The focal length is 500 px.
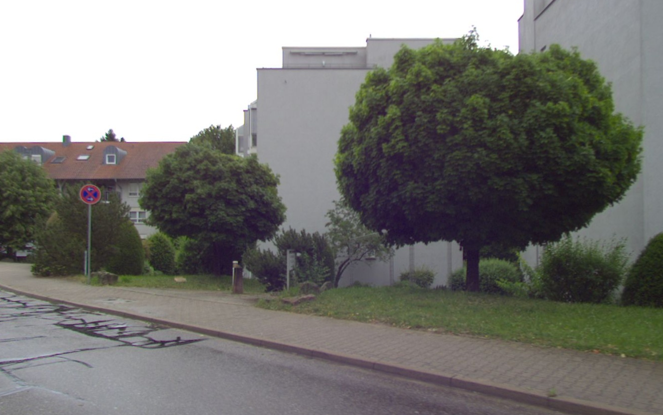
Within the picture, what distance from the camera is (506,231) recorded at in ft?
36.4

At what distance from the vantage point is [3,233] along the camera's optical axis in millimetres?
32028

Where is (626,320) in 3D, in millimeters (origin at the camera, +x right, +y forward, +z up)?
(4615, 7868, -1716)

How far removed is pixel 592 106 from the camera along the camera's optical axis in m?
10.4

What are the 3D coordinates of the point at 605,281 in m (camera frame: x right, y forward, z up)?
(7.96, 14.65, -2.09)

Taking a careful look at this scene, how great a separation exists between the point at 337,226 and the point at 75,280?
14.5m

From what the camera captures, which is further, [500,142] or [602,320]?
[500,142]

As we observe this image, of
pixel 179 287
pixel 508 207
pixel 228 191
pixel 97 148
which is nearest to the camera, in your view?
pixel 508 207

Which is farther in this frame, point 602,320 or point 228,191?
point 228,191

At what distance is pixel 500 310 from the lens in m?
8.55

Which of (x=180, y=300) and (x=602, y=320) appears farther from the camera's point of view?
(x=180, y=300)

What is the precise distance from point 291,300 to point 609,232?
39.4ft

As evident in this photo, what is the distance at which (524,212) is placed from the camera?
10.6 m

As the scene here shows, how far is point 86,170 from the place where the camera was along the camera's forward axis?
171ft

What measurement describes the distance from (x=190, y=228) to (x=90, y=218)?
491cm

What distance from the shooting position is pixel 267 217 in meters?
17.9

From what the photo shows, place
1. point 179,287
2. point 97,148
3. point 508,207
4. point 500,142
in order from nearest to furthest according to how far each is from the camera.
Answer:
point 500,142, point 508,207, point 179,287, point 97,148

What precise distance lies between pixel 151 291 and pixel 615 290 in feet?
41.6

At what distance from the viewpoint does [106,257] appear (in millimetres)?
21191

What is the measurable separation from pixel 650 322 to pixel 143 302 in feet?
31.5

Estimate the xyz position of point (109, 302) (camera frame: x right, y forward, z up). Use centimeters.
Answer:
(-493, 1084, -204)

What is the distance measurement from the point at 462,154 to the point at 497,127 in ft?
2.66

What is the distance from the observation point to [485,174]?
9982 mm
